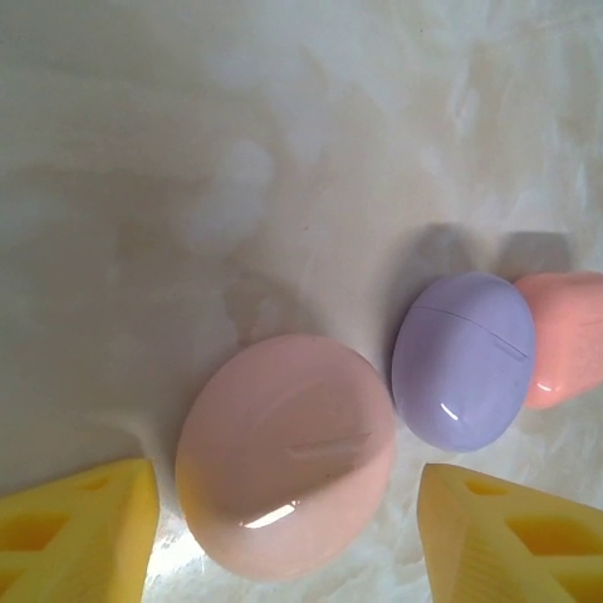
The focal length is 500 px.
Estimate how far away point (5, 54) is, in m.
0.073
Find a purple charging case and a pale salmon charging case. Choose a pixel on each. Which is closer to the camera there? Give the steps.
Purple charging case: at (462, 358), depth ≈ 12.0 cm
Pale salmon charging case: at (287, 449), depth ≈ 9.0 cm
Depths: 9.0 < 12.0
Closer: pale salmon charging case
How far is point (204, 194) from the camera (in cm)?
9.5
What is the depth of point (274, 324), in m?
0.109
